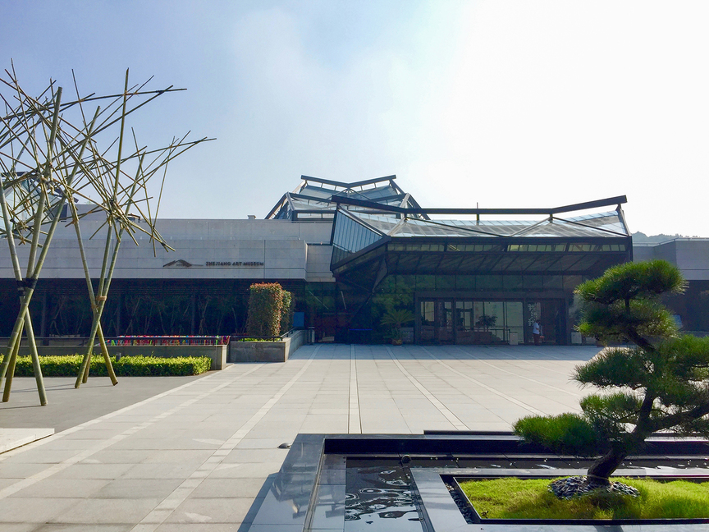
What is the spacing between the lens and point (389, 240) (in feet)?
79.6

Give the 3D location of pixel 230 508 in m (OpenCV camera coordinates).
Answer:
(-1.25, 2.44, 4.58)

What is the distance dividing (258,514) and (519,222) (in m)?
29.0

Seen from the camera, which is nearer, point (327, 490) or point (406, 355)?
point (327, 490)

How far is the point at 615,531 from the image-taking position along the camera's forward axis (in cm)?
335

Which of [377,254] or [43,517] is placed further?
[377,254]

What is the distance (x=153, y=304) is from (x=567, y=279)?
90.9 ft

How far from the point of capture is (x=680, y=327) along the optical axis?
4.12 metres

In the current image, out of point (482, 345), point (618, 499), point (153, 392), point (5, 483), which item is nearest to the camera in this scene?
point (618, 499)

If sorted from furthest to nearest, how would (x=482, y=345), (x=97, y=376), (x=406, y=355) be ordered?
(x=482, y=345)
(x=406, y=355)
(x=97, y=376)

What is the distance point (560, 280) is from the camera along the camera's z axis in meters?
29.2

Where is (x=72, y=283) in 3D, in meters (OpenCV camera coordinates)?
(-18.84, 1.18, 30.44)

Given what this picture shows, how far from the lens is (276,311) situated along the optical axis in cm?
2105

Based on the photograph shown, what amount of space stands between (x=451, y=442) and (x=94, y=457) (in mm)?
4889

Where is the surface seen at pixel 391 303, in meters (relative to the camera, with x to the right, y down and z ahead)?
(2.40, 2.40, 29.30)

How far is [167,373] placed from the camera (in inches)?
601

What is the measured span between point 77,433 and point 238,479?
12.6 ft

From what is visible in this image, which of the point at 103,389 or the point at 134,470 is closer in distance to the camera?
the point at 134,470

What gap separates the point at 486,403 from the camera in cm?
1048

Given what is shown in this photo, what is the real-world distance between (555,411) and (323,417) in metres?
4.87

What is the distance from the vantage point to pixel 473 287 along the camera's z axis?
29.2m

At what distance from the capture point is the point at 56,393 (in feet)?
38.1

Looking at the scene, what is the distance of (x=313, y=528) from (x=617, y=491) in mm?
2731
